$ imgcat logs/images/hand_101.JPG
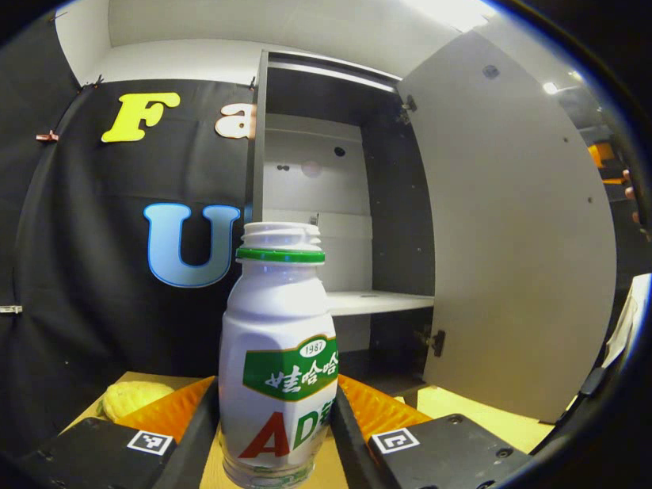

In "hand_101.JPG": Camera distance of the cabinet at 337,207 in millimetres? 723 millimetres
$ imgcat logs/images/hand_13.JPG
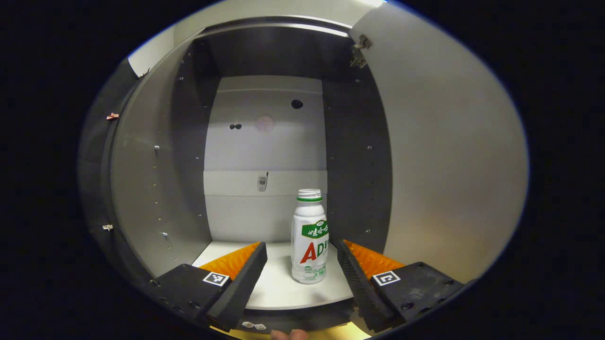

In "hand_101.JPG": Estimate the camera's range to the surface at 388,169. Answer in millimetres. 658 millimetres
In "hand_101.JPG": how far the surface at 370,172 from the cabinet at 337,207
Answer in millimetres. 172 millimetres
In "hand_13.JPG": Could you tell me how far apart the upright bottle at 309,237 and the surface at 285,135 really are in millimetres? 312 millimetres
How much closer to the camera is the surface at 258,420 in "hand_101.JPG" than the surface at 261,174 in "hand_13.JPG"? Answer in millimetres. 310 millimetres
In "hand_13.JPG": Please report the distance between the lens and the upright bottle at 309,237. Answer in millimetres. 206 millimetres
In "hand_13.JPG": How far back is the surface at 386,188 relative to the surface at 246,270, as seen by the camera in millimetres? 101 millimetres
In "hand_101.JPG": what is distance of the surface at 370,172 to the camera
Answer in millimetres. 749 millimetres
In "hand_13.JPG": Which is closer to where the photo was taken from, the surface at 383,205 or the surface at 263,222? the surface at 383,205
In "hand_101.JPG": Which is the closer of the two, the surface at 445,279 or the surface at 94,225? the surface at 445,279
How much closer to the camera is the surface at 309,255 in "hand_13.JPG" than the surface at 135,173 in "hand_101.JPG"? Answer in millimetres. 442 millimetres
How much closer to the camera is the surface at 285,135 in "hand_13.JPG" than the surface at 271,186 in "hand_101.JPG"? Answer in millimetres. 249 millimetres
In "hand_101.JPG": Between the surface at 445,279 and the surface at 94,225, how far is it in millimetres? 974 millimetres
